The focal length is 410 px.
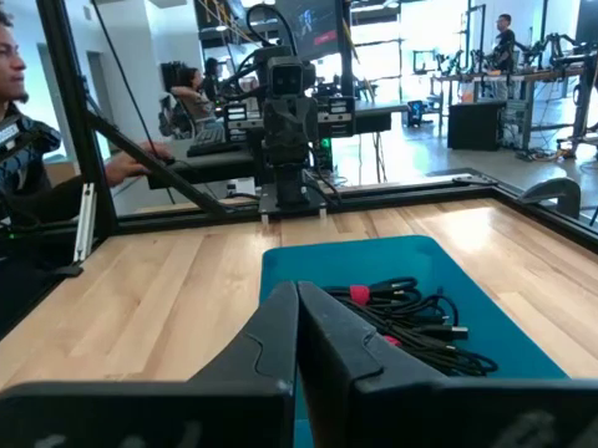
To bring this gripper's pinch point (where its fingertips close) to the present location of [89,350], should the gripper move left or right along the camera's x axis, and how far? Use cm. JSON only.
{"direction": "left", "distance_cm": 22.4}

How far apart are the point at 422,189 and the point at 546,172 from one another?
3.773 metres

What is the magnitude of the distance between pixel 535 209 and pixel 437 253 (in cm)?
31.4

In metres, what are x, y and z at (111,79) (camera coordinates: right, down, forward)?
(-1.958, -1.517, 4.031)

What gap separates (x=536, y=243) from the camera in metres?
0.577

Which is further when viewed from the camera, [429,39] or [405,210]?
[429,39]

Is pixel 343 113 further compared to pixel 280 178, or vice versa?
pixel 280 178

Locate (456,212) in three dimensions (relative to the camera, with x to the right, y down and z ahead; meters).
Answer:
(0.269, -0.020, 0.723)

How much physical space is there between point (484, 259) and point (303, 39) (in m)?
0.903

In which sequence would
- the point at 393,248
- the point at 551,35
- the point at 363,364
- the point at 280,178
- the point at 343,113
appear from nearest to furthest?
the point at 363,364
the point at 393,248
the point at 343,113
the point at 280,178
the point at 551,35

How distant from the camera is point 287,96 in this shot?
0.571 meters

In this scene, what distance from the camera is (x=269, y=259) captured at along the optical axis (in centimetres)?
45.1

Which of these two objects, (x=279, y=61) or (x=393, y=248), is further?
(x=279, y=61)

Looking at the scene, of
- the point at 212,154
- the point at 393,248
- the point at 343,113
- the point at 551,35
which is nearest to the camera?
the point at 393,248

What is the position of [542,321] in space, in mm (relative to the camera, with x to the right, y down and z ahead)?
(232, 94, 408)

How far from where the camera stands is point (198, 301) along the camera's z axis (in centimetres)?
49.0

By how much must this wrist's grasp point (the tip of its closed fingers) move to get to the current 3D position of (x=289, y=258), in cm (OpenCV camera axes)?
(-1.1, 1.9, 34.3)

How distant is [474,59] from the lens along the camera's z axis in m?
4.701

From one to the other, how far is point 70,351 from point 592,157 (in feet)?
16.556

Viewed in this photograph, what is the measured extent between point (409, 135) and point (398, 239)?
529.3 centimetres

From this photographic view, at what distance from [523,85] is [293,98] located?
5060 mm

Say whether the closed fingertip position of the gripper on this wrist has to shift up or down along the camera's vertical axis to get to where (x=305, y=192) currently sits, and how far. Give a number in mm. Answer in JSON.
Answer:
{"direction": "up", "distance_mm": 80}

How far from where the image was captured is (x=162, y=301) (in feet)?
1.629

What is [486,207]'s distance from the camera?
0.730 metres

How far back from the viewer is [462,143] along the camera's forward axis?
16.628ft

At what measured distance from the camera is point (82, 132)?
2.221ft

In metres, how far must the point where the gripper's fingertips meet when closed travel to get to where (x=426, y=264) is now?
0.369
